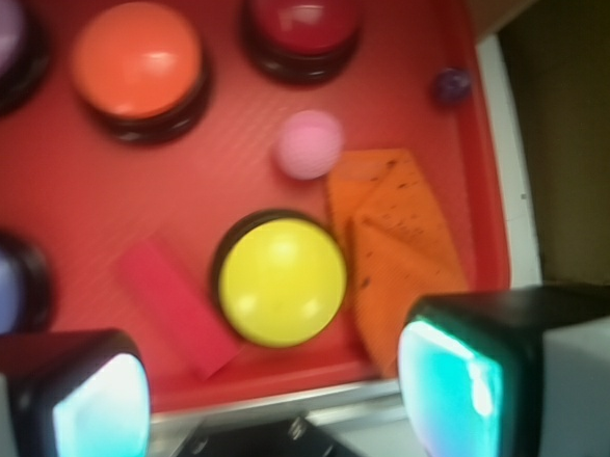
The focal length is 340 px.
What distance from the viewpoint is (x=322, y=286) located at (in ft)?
0.652

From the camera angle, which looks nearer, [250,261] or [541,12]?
[250,261]

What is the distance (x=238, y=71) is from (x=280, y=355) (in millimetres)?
194

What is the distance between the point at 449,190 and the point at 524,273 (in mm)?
96

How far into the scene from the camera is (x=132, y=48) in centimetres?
18.3

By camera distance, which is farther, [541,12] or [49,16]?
[541,12]

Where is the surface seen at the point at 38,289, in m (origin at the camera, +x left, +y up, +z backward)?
(0.157, -0.036, -0.185)

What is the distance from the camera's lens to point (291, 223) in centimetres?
19.9

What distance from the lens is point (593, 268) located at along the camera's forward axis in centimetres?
24.4

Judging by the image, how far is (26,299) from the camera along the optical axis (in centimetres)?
17.4

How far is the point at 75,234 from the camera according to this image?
0.657ft

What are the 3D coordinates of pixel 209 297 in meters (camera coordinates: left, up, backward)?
(0.060, -0.044, -0.213)

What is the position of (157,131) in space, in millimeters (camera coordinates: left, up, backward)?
(91, 60, -205)

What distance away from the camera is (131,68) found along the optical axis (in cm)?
18.4

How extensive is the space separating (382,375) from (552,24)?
27.6 cm

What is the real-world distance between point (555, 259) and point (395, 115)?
0.171 metres

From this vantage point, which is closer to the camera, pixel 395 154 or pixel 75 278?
pixel 75 278

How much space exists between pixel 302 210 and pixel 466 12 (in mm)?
188

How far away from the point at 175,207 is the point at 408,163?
0.158 metres

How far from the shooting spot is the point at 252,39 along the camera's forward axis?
0.220 meters

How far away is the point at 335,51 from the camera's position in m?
0.217
